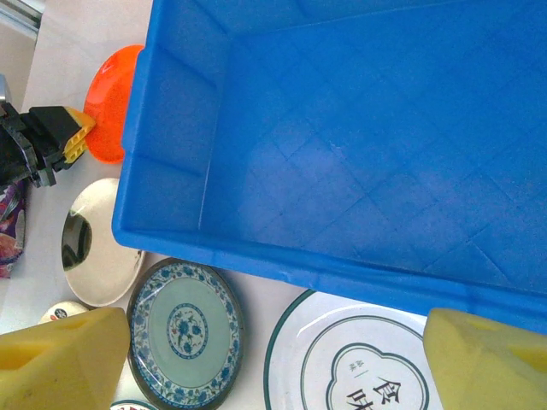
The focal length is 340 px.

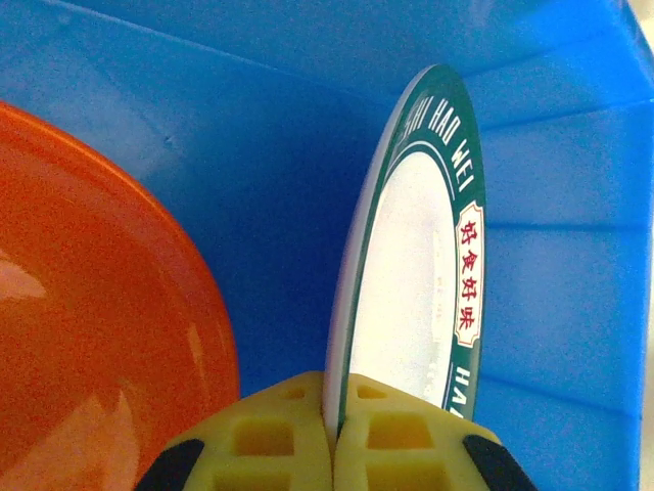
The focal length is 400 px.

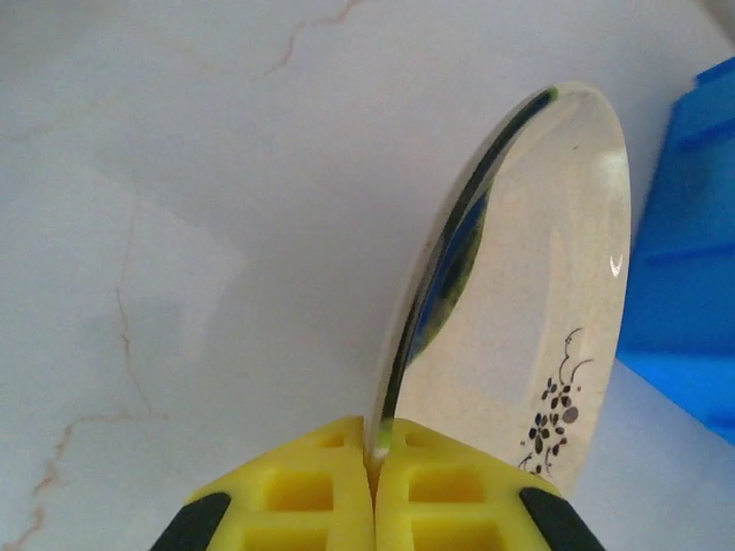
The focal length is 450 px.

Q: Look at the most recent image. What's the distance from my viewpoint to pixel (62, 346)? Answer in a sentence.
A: The image puts pixel (62, 346) at a depth of 15.2 centimetres.
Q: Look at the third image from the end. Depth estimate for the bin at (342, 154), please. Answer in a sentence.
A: Along the camera's viewing axis, the bin at (342, 154) is 28.7 centimetres out.
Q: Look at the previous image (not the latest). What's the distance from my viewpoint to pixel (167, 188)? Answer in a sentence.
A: From the lens, pixel (167, 188) is about 12.1 centimetres away.
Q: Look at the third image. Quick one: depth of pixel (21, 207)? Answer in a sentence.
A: The range from the camera to pixel (21, 207) is 15.1 centimetres.
